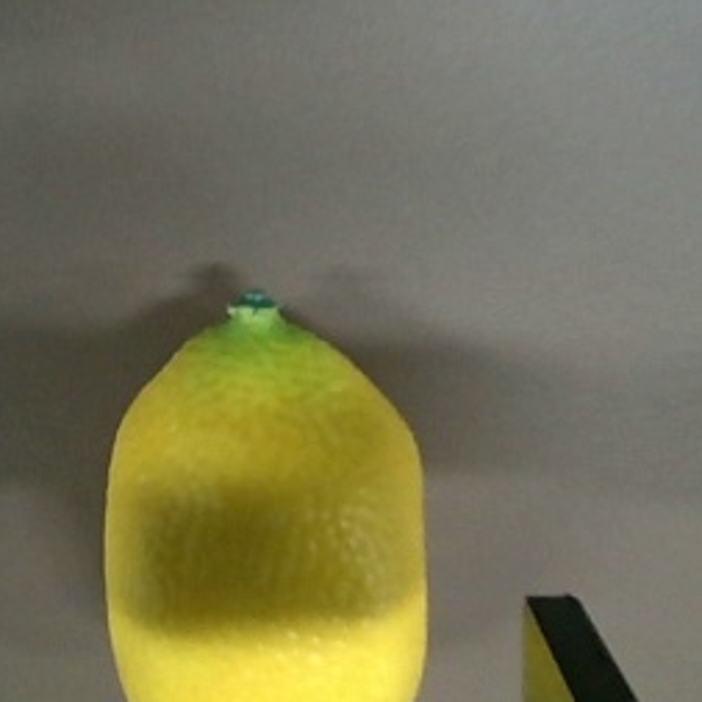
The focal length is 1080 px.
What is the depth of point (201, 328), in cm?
21.5
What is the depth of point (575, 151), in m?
0.20
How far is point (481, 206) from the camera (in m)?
0.21
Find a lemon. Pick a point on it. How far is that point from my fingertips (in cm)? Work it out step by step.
Where the fingertips would meet: at (210, 614), depth ≈ 16.4 cm
Lemon: at (264, 475), depth ≈ 17.2 cm
Forward = object depth − fingertip depth = 17.2 − 16.4 = 0.8 cm
Right of the fingertips ≈ 0.8 cm
Down from the fingertips ≈ -1.9 cm
Total distance = √(forward² + right² + down²) = √(0.8² + 0.8² + (-1.9)²) = 2.2 cm
